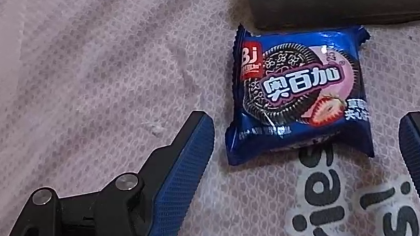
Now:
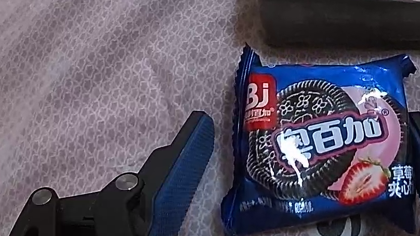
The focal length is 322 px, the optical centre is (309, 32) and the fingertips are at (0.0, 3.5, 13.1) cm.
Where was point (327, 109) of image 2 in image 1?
[299, 62]
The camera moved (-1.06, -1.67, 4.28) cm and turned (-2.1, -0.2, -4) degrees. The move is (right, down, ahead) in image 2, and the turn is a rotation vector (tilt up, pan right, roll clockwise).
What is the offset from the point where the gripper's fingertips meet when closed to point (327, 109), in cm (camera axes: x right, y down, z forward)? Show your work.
Same point in image 1: (299, 62)
Lens distortion: small
Corrected for the turn = (299, 62) rotated by (2.1, 0.2, 4) degrees = (298, 49)
Parallax in y = 49 - 109 = -60 px
Pixels from centre = 49 - 32 = 17 px
Depth = (focal length * move down - pixels from centre * move ahead) / parallax = (322 * (-1.67) - 17 * 4.28) / (-60) = (-537.74 - 72.76) / (-60) = -610.5 / (-60) = 10.2 cm
Right of the camera = (x - centre x) * depth / focal length = (327 - 309) * 10.2 / 322 = 0.6 cm
Down from the camera = (y - centre y) * depth / focal length = (109 - 32) * 10.2 / 322 = 2.4 cm
Offset = (right, down, depth) - fingertips = (0.6, 2.4, 10.2) - (0.0, 3.5, 13.1) = (0.6, -1.1, -2.9) cm
Between the fingers? maybe
